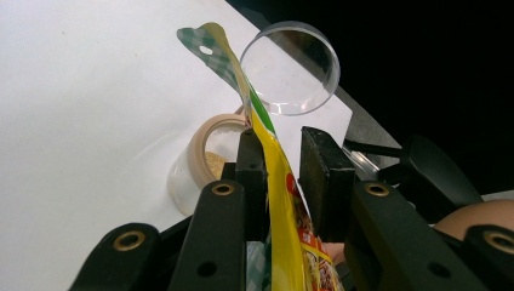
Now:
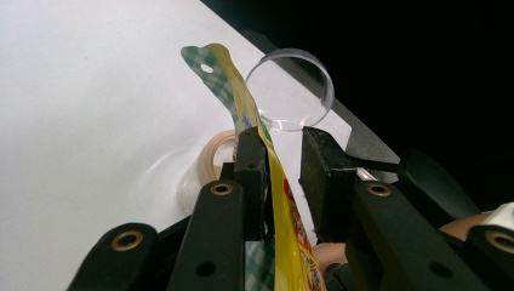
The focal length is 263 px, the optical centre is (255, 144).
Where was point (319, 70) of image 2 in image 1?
[324, 47]
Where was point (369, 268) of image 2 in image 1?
on the gripper
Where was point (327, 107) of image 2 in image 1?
[331, 91]
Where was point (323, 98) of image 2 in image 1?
[325, 81]
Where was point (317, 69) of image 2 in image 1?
[321, 46]
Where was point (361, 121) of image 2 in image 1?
[361, 106]
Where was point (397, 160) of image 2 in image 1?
[395, 145]
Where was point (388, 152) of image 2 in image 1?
[386, 136]
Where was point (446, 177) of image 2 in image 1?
[450, 164]
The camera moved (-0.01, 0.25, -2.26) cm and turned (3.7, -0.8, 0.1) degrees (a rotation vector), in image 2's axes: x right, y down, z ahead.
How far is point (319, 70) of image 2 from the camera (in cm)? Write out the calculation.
Same point in image 1: (324, 47)
Lens distortion: small
Corrected for the turn = (324, 47) rotated by (-3.7, 0.8, -0.1) degrees = (326, 65)
Shift in x = 326 - 319 = 7 px, too small to triangulate
Estimated depth ≈ 21.4 cm
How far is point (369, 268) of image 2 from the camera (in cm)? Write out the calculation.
Same point in image 1: it moves with the camera, so can't triangulate
Estimated depth ≈ 6.7 cm
